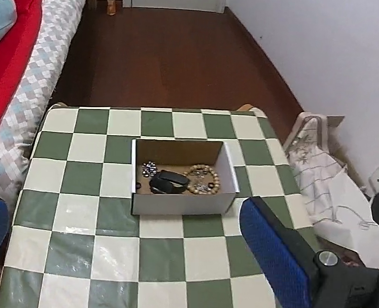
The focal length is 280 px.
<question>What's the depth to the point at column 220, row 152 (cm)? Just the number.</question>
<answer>57.5</answer>
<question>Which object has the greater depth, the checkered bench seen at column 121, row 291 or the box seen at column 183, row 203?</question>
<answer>box</answer>
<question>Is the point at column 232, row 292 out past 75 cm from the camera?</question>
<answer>no</answer>
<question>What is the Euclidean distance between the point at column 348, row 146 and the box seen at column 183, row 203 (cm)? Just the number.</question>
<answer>96.4</answer>
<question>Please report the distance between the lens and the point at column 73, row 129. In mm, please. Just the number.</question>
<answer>597</answer>
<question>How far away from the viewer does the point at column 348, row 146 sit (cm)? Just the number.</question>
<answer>111.2</answer>
